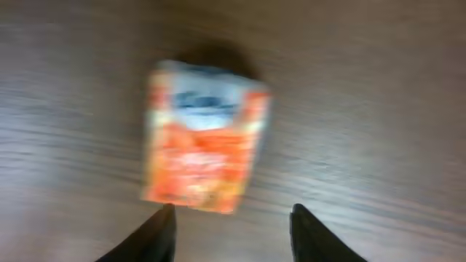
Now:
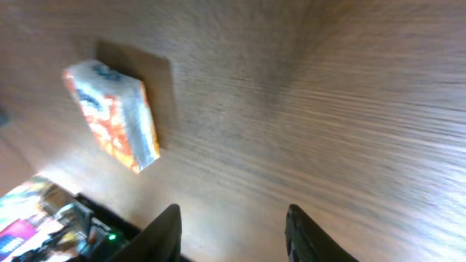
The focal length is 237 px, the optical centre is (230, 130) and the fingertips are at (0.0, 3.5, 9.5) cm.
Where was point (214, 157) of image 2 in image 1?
[322, 199]
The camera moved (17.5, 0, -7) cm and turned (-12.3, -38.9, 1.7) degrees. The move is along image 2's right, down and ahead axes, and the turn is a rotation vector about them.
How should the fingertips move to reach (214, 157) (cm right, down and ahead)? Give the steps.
Same point in image 1: (322, 199)
Lens distortion: small
Without the rotation = (322, 199) rotated by (12.3, 38.9, -1.7) degrees = (626, 169)
Shift in x = 626 − 214 = 412 px
Pixels from centre = 626 − 230 = 396 px
Depth = (focal length × move right − pixels from centre × move ahead) / shift = (237 × 17.5 − 396 × (-7)) / 412 = (4147.5 − (-2772)) / 412 = 6919.5 / 412 = 16.8 cm
Right of the camera = (x − centre x) × depth / focal length = (214 − 230) × 16.8 / 237 = -1.1 cm
Down from the camera = (y − centre y) × depth / focal length = (157 − 130) × 16.8 / 237 = 1.9 cm
From the fingertips = (right, down, depth) − fingertips = (-1.1, 1.9, 16.8) − (0.0, 3.5, 9.5) = (-1.1, -1.6, 7.3) cm
Between the fingers? no
